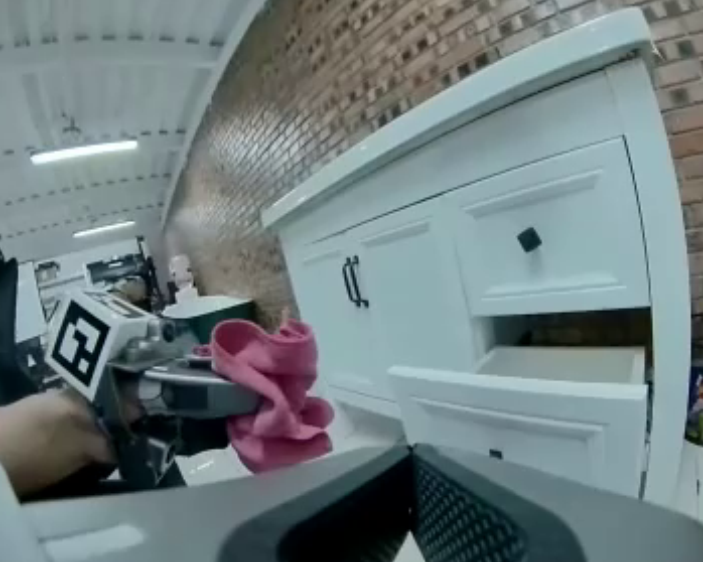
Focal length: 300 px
Q: How much distance separates the camera from the spot at pixel <198, 57>? Round it.
A: About 103 inches.
Q: What's the depth to the spot at pixel <150, 389>? Round it.
A: About 8 inches.
Q: How much distance separates the camera from the spot at pixel <653, 202>? Round it.
A: About 10 inches.
Q: What's the length of the vector from the spot at pixel <510, 345> to the spot at pixel <160, 172>? Round it.
A: About 237 inches.
Q: Say whether the spot at pixel <160, 172> is located less than 120 inches from the camera that shot this. Yes or no?
A: No.
